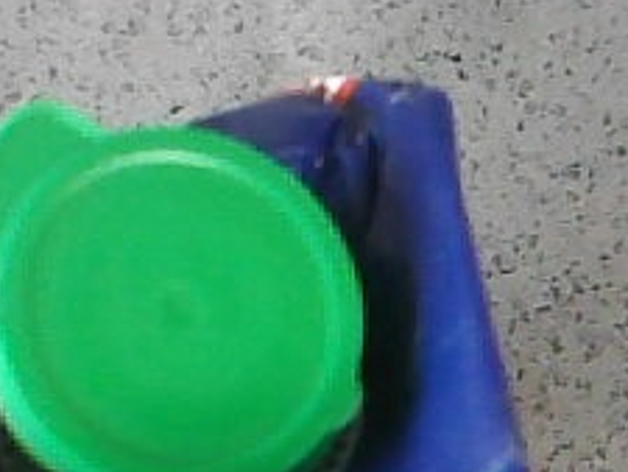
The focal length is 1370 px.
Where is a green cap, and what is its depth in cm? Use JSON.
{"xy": [149, 328], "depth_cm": 10.7}
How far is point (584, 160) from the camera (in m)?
0.33
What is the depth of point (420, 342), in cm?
11.3
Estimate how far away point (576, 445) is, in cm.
32.0
